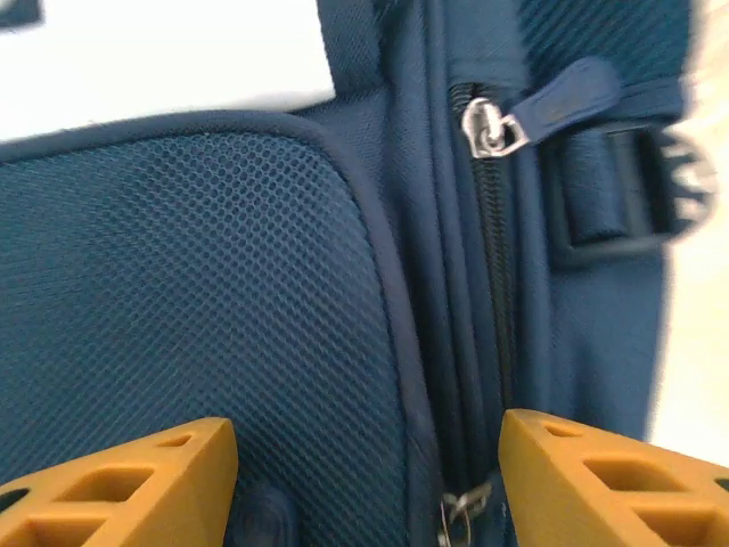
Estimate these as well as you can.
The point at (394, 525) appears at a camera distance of 9 centimetres.
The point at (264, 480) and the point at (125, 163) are 8 centimetres apart.
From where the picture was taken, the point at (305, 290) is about 9 centimetres away.
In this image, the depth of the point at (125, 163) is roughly 10 centimetres.
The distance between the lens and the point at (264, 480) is 9 centimetres.
